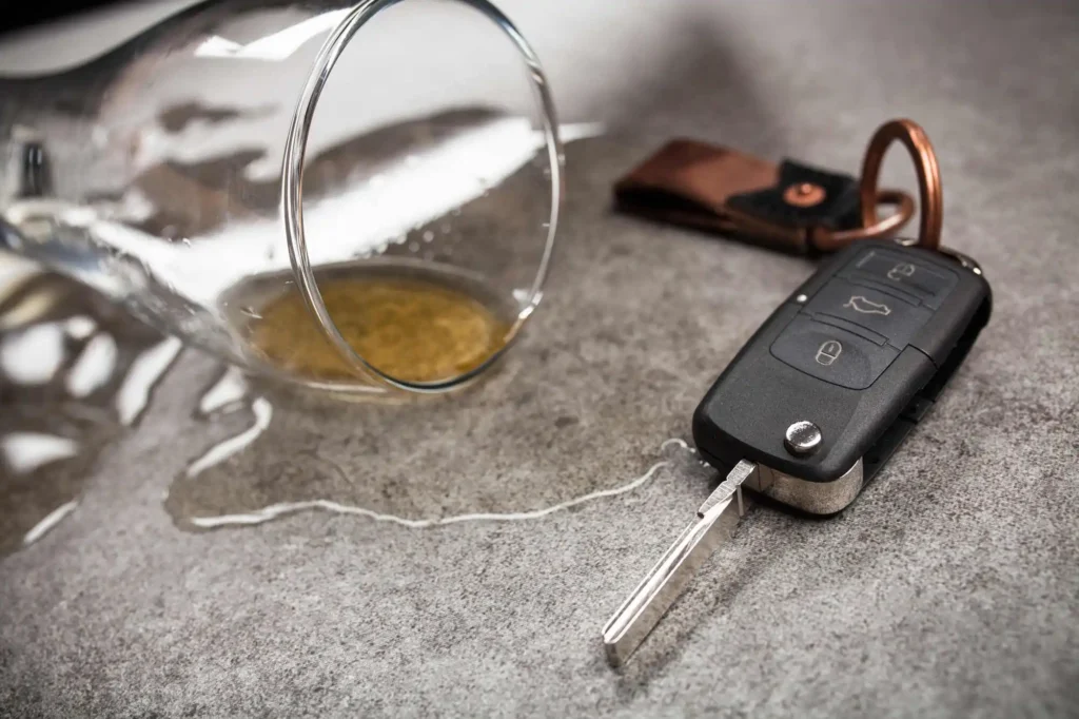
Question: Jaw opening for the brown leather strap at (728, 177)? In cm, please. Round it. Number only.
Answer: 2

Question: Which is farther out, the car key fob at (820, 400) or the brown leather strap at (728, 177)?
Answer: brown leather strap

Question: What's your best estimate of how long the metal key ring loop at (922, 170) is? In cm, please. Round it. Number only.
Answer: 3

